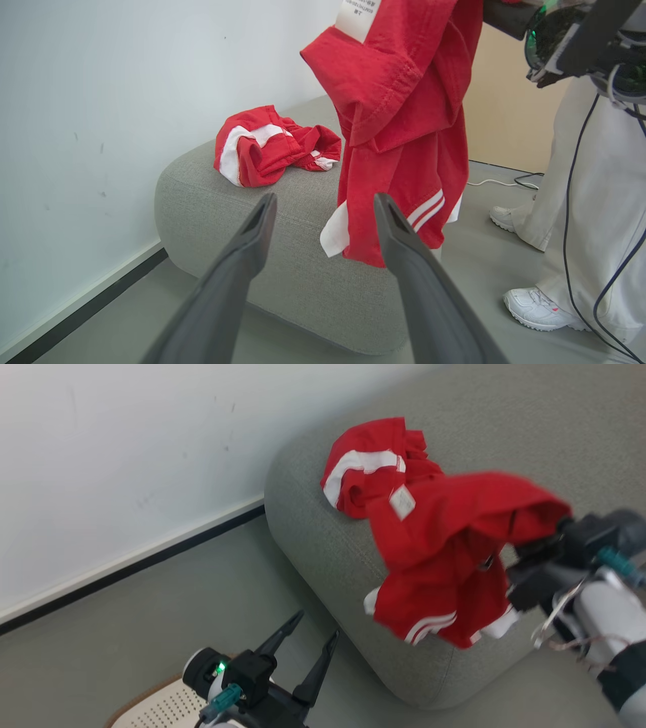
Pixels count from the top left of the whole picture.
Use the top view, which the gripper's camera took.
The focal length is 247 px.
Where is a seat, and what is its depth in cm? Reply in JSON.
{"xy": [226, 223], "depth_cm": 41.5}
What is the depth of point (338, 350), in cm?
51.6
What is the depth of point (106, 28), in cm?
42.3
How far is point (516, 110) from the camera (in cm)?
124.8
